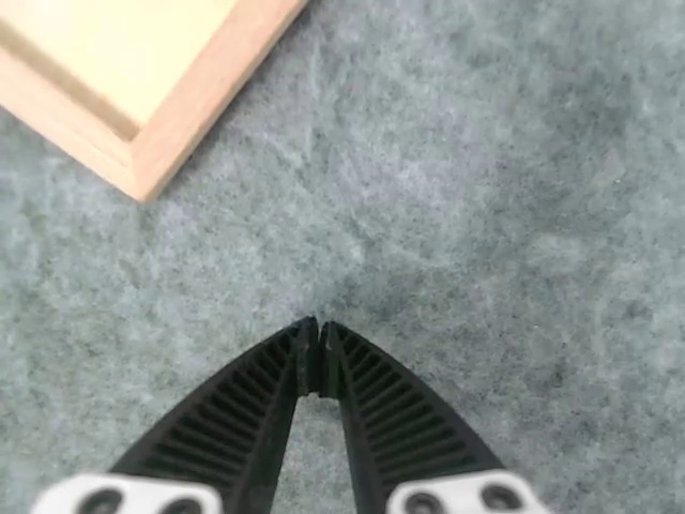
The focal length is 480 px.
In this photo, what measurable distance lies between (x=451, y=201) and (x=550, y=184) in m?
0.029

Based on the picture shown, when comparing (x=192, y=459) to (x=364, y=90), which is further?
(x=364, y=90)

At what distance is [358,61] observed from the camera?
0.405ft

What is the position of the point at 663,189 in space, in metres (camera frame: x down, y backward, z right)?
(-0.018, -0.140, 0.093)

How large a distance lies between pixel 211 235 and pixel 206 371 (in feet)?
0.118

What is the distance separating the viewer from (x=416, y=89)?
0.127 meters

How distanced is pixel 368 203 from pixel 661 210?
0.282 feet

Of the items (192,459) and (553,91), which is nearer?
(192,459)

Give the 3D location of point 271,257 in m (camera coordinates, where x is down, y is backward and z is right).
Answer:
(0.002, -0.128, -0.017)

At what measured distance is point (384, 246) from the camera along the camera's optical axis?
131 millimetres

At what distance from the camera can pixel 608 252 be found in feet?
0.459

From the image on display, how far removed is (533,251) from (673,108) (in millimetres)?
57

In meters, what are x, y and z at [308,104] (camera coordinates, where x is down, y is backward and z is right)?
(-0.037, -0.123, -0.007)

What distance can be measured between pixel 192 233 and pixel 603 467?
14.1cm

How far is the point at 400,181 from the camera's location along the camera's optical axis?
0.130 metres

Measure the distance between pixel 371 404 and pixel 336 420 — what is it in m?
0.043

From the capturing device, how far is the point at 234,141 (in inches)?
4.81

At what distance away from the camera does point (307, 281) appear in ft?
0.425

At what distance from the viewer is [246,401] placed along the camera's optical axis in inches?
3.85

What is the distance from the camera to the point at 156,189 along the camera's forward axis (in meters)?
0.119

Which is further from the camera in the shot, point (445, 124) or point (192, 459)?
point (445, 124)
